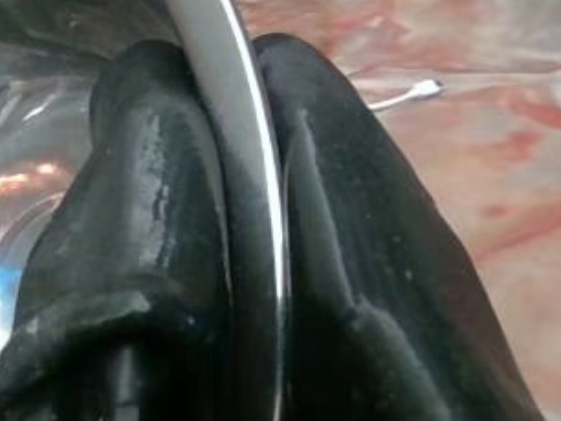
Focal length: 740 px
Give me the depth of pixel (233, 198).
6.7 cm

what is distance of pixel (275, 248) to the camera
6.5 cm

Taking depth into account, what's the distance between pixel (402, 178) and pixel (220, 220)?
1.7 cm

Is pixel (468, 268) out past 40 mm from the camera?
yes

